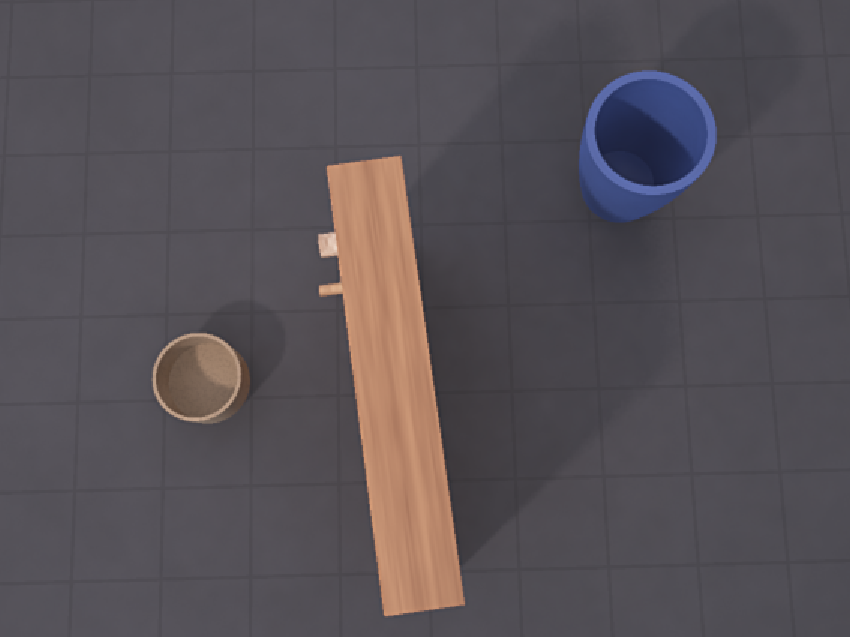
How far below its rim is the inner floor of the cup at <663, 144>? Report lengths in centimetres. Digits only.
7.0
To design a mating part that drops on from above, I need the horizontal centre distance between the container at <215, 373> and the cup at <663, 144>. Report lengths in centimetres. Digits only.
22.8
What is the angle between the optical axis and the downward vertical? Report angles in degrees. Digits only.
10
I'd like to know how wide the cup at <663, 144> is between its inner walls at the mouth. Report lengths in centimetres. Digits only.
4.9
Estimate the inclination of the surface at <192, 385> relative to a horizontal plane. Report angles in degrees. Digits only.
0
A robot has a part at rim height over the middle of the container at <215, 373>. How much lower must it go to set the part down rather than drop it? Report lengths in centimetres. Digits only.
2.1
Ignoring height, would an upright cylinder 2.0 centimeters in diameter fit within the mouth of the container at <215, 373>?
Yep
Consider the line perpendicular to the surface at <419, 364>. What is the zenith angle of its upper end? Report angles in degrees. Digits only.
0
